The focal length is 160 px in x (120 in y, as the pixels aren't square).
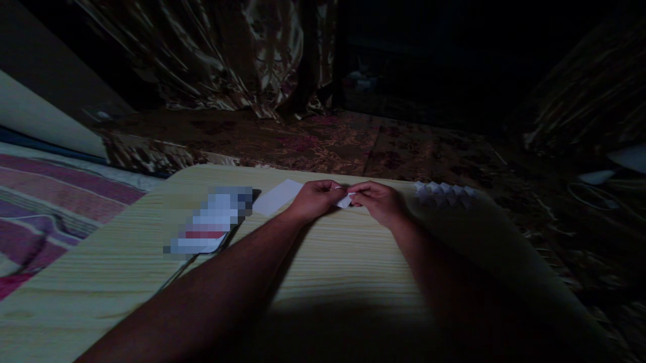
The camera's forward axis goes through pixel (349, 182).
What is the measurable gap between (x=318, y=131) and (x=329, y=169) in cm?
43.5

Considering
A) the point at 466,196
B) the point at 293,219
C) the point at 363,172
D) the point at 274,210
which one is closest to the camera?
the point at 293,219

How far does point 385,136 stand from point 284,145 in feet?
2.094

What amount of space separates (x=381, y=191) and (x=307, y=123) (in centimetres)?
95.1

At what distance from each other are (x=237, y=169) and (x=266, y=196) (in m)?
0.141

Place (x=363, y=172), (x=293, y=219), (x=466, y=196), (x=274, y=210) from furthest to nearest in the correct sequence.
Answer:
(x=363, y=172), (x=466, y=196), (x=274, y=210), (x=293, y=219)

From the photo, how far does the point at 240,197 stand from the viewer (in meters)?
0.322

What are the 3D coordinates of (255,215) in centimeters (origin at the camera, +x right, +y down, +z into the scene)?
(-18.0, 8.3, 30.5)

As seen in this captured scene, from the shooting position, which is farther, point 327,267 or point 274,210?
point 274,210

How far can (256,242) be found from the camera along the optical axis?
0.215m

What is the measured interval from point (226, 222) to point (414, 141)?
1.094 metres

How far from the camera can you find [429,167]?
822 millimetres

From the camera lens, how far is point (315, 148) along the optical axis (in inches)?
32.27

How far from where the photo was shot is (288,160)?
0.718 metres

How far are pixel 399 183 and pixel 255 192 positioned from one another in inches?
13.77

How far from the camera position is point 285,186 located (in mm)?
373

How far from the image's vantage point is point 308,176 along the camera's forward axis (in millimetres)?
418

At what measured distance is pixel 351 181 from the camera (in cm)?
41.8

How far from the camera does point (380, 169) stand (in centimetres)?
75.2

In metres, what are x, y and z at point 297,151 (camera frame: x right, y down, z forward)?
(-0.256, -0.202, 0.777)

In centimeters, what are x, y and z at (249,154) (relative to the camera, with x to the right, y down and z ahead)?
(-44.8, -16.9, 71.6)

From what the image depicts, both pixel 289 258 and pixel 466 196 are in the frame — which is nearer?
pixel 289 258
